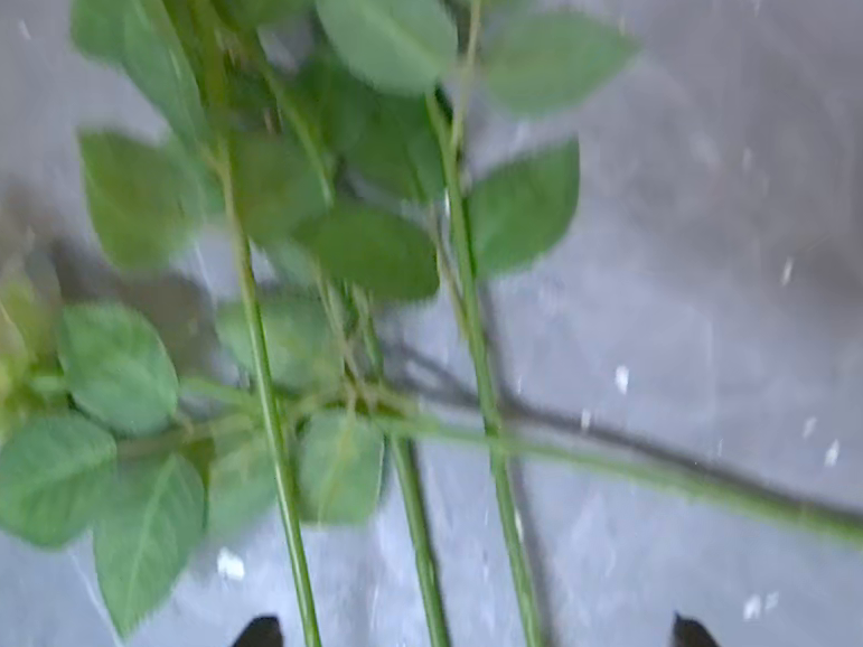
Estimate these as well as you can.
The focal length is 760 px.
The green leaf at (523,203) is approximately 3.8 cm in width.
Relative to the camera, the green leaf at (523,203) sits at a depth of 25.4 cm.
